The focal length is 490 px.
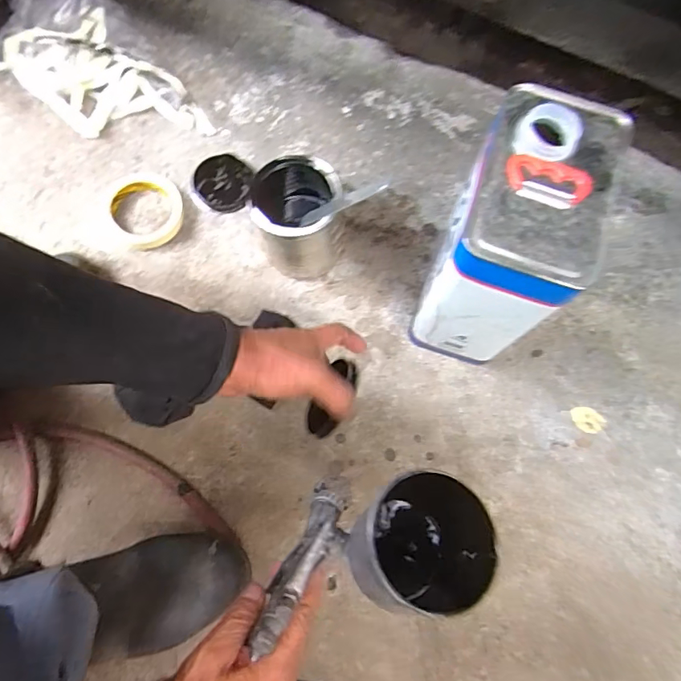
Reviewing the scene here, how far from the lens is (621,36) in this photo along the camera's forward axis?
0.697 meters

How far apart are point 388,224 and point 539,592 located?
457mm

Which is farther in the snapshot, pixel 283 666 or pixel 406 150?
pixel 406 150

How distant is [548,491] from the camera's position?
54.4 cm

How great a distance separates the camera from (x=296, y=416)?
56.5cm

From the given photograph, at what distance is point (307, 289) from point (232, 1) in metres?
0.482

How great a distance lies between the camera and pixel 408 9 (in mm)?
786

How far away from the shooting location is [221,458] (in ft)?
1.807

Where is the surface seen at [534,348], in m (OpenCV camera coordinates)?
(0.235, 0.010, 0.593)

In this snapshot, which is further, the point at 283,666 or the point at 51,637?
the point at 283,666

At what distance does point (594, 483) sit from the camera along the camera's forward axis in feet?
1.788

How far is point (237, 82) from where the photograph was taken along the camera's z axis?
0.696m

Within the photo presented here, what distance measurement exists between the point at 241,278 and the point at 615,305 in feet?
1.541

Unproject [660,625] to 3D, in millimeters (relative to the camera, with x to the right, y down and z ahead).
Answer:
(328, 292, 501)

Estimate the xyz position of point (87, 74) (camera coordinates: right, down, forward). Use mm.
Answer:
(-331, -348, 639)

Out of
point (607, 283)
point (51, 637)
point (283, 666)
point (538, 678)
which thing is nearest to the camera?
point (51, 637)

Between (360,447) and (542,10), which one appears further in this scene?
(542,10)

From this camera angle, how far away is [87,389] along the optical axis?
56.1 cm

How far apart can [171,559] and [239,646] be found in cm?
18.7

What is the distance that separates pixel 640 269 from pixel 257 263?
19.17 inches

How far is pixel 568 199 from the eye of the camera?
1.245 feet

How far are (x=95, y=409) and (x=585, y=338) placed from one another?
1.932ft

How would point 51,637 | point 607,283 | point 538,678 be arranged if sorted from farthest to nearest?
point 607,283 → point 538,678 → point 51,637
